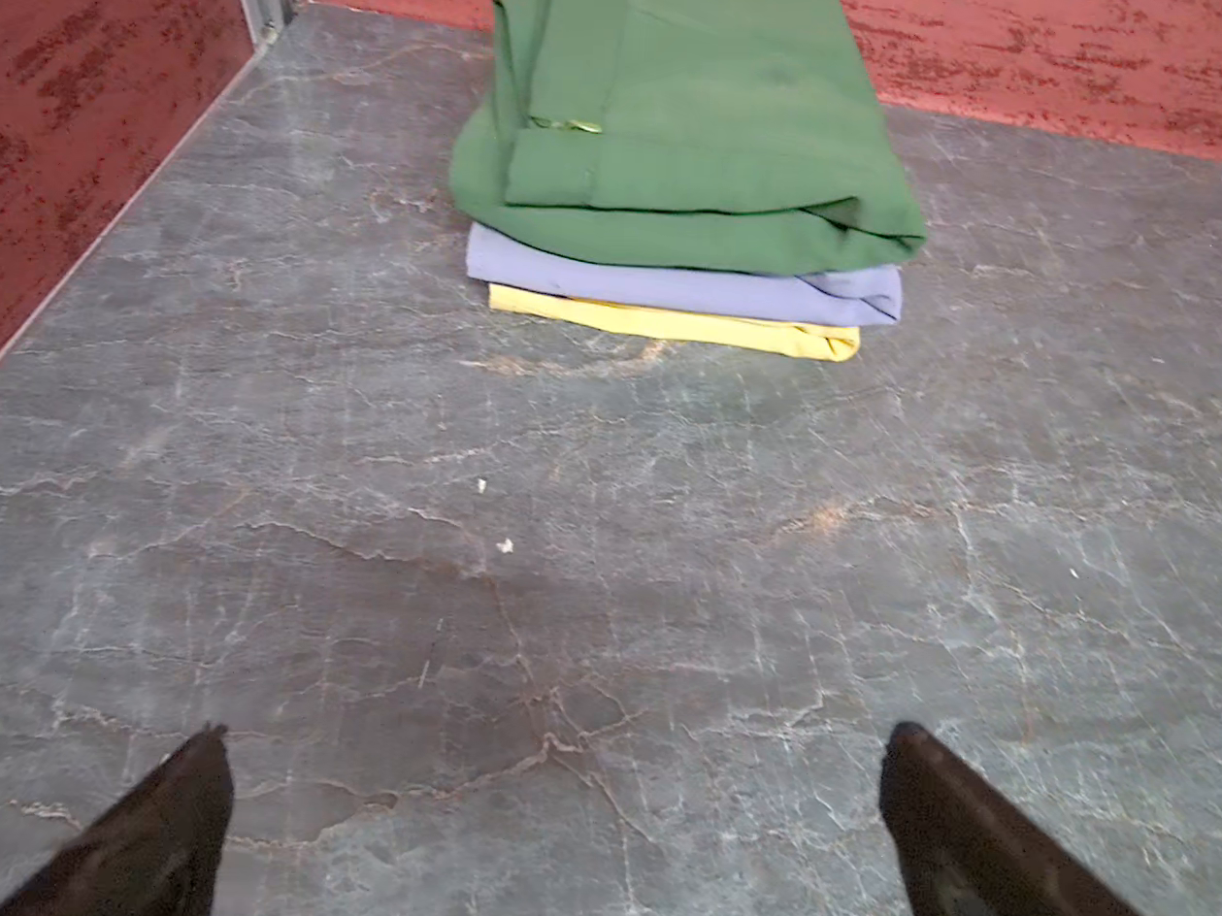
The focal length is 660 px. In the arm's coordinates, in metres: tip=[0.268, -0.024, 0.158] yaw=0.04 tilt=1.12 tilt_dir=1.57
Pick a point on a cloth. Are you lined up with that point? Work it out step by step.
Cloth: pixel (676, 133)
Spot straight below the gripper: (516, 859)
Error right in the picture: about 0.061 m
Error up in the picture: about 0.239 m
Picture right, in the arm's axes = (cos(yaw), sin(yaw)) = (cos(0.04), sin(0.04)) = (0.999, 0.040)
Picture up, in the arm's axes = (-sin(yaw), cos(yaw)) = (-0.040, 0.999)
Move = error right * picture right + error up * picture up = 0.061 * (0.999, 0.040) + 0.239 * (-0.040, 0.999) = (0.051, 0.241) m
New position = tip + move = (0.268, -0.024) + (0.051, 0.241) = (0.319, 0.217) m
Distance to move = sqrt(0.051^2 + 0.241^2) = 0.246 m
Lined up (within 0.02 m)? 0.246 >= 0.02, so no
